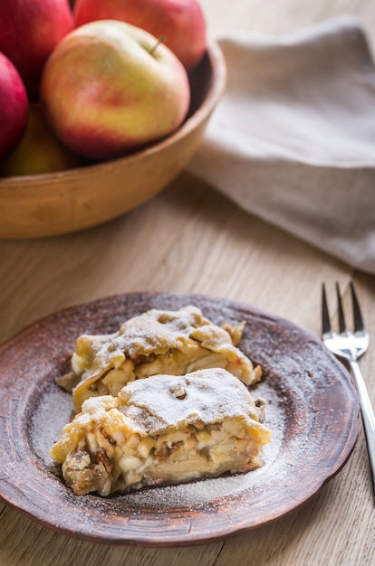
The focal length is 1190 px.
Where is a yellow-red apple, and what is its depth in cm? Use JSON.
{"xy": [113, 89], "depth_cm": 68.9}
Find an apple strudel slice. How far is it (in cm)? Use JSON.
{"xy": [163, 433], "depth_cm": 56.9}
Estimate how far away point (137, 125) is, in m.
0.70
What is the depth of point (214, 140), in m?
0.81
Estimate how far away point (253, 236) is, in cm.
77.9
